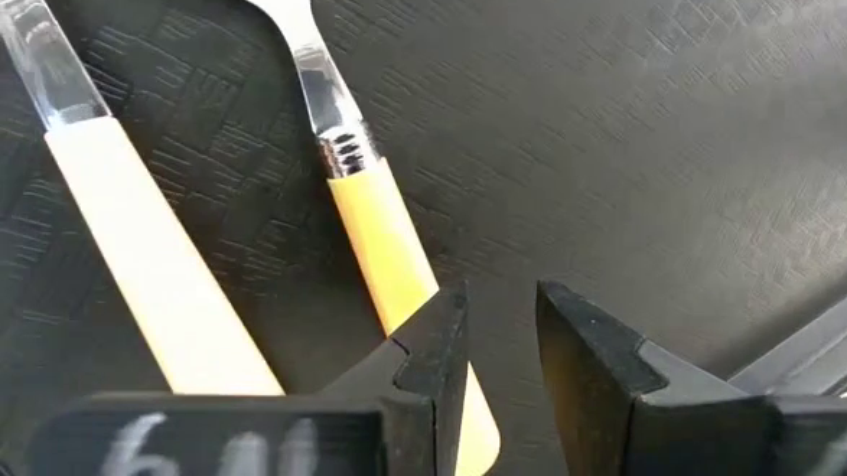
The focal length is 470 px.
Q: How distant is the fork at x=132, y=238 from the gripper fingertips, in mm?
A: about 79 millimeters
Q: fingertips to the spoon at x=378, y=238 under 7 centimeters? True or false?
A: true
